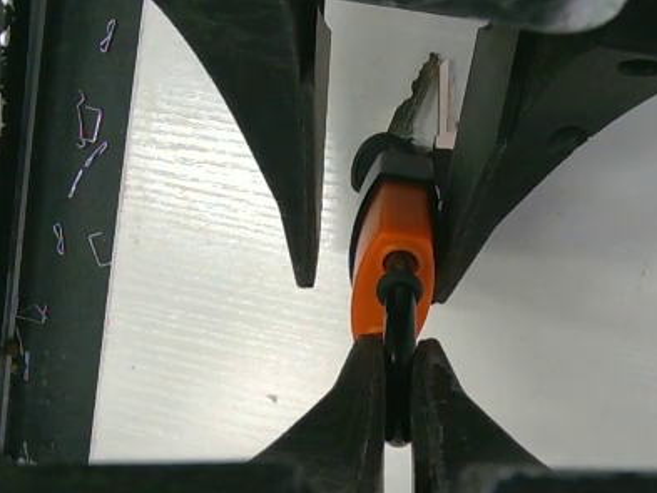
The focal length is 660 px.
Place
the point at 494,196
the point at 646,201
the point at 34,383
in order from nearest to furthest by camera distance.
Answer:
the point at 494,196
the point at 646,201
the point at 34,383

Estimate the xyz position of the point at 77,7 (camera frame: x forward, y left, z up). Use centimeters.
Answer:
(25.6, 9.2, 8.8)

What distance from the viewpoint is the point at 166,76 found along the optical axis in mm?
239

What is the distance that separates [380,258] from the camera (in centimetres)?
15.6

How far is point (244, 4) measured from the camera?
0.327ft

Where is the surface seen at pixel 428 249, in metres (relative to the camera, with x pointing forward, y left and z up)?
(0.156, -0.024, -0.001)

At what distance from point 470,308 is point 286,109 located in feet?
0.423

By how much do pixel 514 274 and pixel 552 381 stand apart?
43 millimetres

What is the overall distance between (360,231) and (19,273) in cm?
16.1

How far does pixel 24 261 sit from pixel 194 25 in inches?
7.77

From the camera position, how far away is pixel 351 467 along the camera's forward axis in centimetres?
7.6

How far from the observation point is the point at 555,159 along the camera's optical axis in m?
0.133

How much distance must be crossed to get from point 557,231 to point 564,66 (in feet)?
0.442

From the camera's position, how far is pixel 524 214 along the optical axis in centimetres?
22.7

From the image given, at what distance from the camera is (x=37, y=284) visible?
0.901 ft

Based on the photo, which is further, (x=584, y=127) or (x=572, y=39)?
(x=584, y=127)

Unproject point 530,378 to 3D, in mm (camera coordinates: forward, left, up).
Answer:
(235, -75, -49)

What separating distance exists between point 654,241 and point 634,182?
22 mm

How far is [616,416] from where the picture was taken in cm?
23.2

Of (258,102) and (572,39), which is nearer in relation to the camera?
(572,39)

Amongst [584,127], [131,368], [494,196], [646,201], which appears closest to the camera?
[584,127]

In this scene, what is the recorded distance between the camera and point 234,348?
9.85 inches

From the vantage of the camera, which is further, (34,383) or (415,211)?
(34,383)
